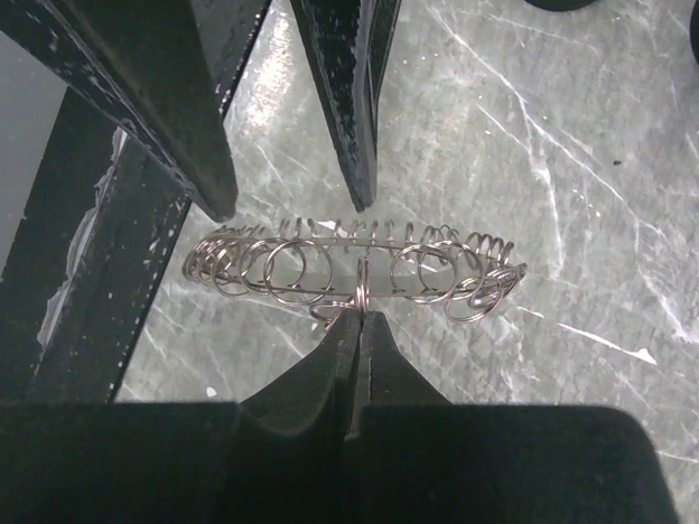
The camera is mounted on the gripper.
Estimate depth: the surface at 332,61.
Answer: 98 mm.
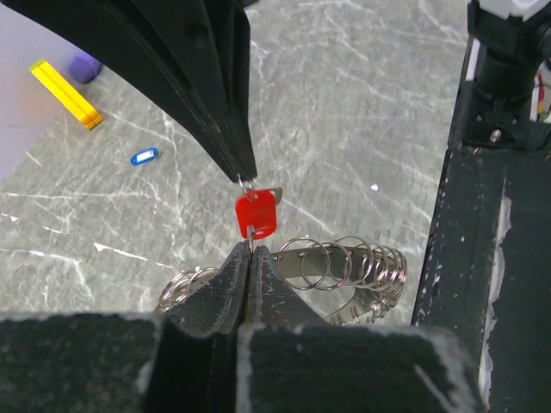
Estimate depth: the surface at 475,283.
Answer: 379 mm.
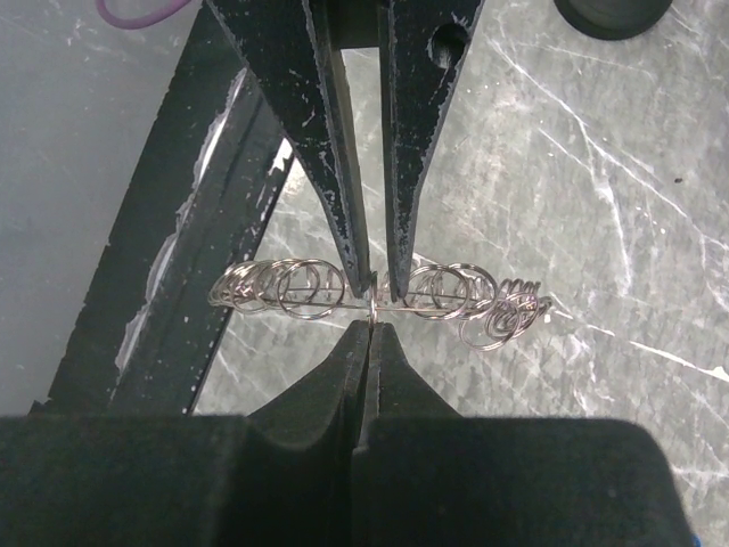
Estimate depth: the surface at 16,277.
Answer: 435 mm.
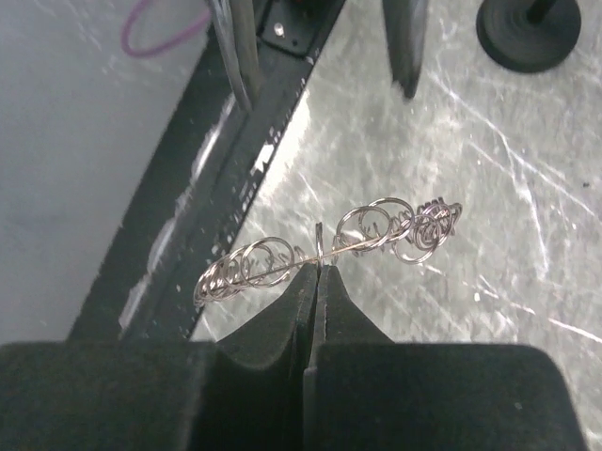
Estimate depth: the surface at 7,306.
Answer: 458 mm.
